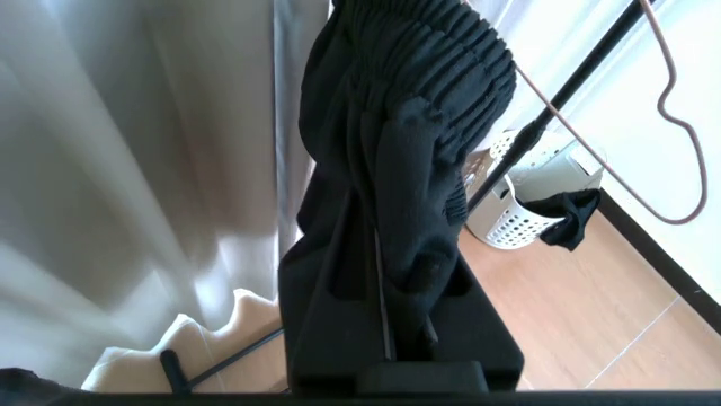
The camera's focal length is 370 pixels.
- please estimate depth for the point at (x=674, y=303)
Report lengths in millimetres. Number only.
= 1425
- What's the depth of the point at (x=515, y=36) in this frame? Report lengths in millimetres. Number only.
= 777
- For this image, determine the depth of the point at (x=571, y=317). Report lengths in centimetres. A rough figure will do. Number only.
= 133
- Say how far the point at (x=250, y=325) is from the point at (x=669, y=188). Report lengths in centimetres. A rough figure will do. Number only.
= 157
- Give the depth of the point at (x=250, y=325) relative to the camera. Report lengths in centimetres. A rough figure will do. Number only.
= 114
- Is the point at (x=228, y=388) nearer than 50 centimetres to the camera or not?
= No.
